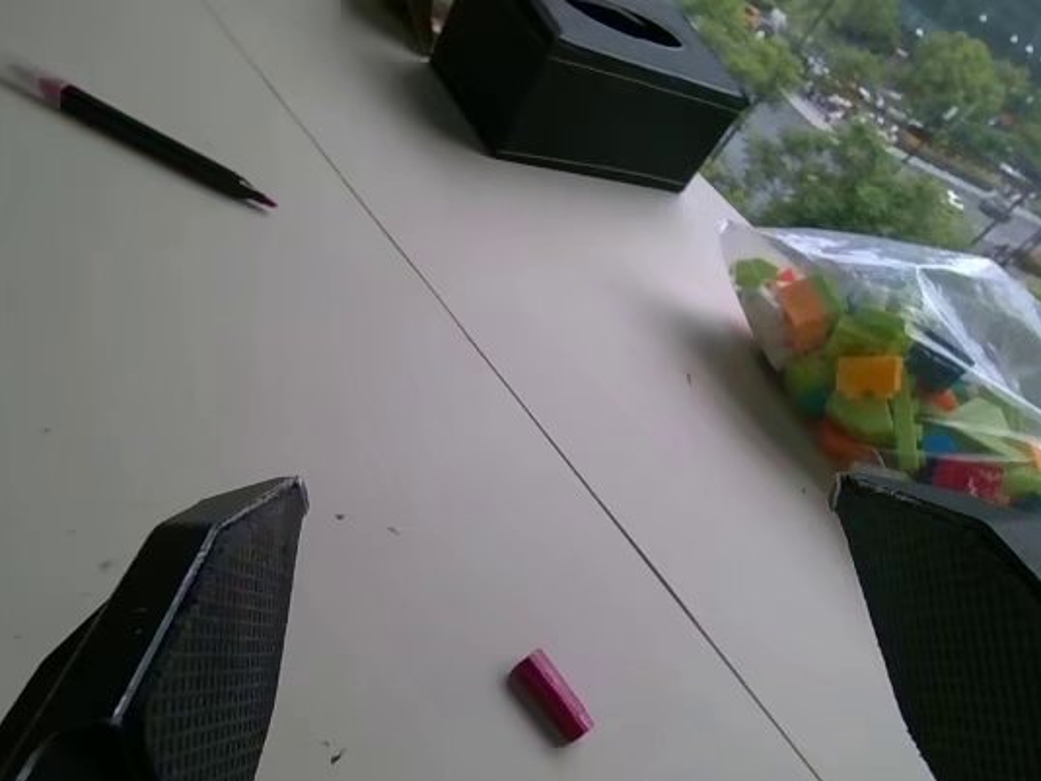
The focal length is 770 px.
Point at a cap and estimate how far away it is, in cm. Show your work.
Pixel: (551, 698)
Endpoints: (522, 658), (584, 733)
Apparent size = sqrt((584 - 522)^2 + (733 - 658)^2) = 97 px
Real size ≈ 3.2 cm
Depth = focal length * real size / apparent size = 770 * 3.2 / 97 = 25.4 cm
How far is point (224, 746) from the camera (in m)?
0.073
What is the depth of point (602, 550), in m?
0.330
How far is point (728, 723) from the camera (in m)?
0.295
